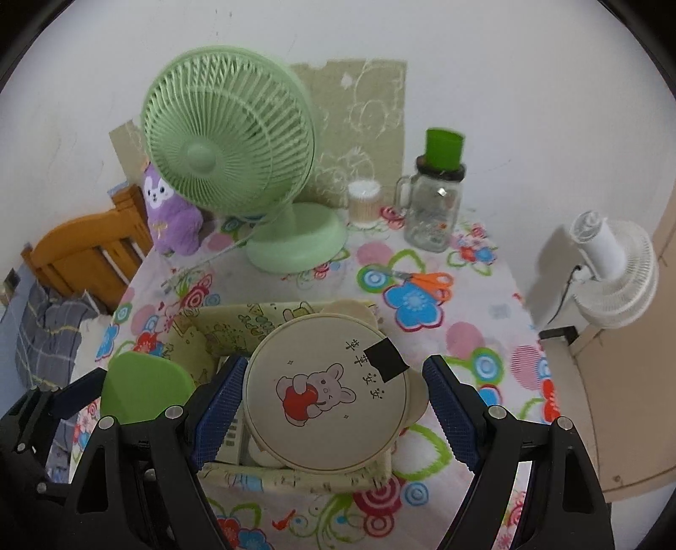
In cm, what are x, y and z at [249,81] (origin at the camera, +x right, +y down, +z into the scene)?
(-7.3, -17.4, 15.6)

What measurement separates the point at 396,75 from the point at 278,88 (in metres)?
0.26

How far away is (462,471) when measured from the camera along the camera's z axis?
194mm

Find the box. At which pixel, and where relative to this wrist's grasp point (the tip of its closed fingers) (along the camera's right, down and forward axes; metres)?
[220,330], offset (-0.122, 0.006, 0.121)

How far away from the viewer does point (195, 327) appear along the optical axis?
0.24 meters

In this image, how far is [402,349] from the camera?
0.30 meters

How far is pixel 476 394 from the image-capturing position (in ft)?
0.26

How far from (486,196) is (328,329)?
522 mm

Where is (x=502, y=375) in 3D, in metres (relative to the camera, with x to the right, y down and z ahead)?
(0.200, 0.103, 0.256)

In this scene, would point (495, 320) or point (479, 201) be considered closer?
point (495, 320)

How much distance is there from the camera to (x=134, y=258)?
22.42 inches

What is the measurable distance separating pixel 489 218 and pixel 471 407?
0.57 m

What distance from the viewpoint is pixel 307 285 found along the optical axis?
37.1 cm

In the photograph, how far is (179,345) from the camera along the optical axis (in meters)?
0.22

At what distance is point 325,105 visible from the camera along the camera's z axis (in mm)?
350

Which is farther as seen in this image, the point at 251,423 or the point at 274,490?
the point at 274,490

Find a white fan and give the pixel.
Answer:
(613, 270)

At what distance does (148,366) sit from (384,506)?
0.23 metres

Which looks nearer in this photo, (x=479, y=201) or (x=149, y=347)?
(x=149, y=347)
